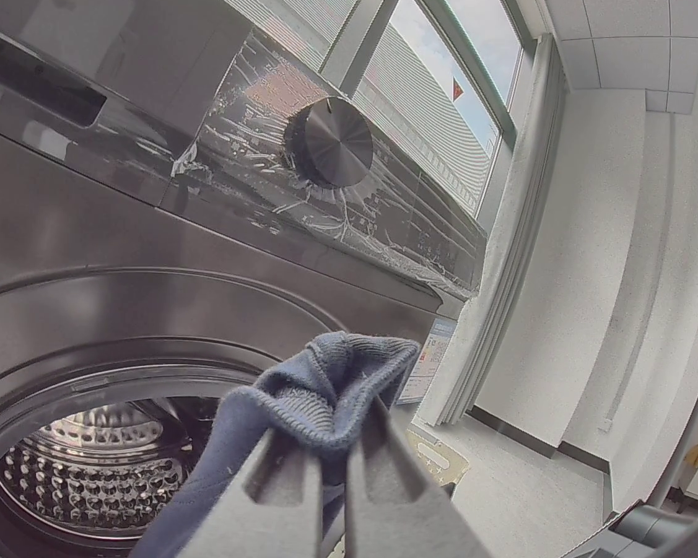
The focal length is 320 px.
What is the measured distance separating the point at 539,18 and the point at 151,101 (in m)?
2.684

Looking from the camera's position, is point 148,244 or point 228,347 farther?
point 228,347

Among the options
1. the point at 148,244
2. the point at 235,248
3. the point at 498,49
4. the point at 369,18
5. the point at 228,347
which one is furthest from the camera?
the point at 498,49

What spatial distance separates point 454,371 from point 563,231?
4.230 feet

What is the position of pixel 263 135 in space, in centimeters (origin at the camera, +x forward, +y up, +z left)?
(16.3, 7.9, 4.8)

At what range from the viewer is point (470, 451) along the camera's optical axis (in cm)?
176.9

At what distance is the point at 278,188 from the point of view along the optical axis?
0.589 feet

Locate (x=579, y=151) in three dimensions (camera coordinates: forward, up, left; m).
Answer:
(2.074, 0.906, -1.828)

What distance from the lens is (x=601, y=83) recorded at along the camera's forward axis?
1910 mm

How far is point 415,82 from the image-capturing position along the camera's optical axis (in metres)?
1.265

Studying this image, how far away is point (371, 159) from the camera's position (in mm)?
210

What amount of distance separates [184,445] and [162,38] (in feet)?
2.156

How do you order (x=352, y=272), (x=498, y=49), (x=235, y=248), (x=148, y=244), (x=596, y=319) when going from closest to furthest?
(x=148, y=244)
(x=235, y=248)
(x=352, y=272)
(x=498, y=49)
(x=596, y=319)

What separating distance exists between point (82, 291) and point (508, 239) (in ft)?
6.657

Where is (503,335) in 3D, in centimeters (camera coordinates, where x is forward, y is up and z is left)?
(224.4, -43.9, -110.8)

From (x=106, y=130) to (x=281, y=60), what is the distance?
11.0cm

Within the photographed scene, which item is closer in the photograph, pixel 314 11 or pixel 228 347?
pixel 228 347

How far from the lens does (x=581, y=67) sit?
185.5 centimetres

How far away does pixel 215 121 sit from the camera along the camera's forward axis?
14.2 centimetres

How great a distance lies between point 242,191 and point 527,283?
2.461m

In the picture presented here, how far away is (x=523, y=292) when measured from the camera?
222.4 cm

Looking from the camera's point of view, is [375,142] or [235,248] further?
[375,142]

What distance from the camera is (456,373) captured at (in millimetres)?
1886
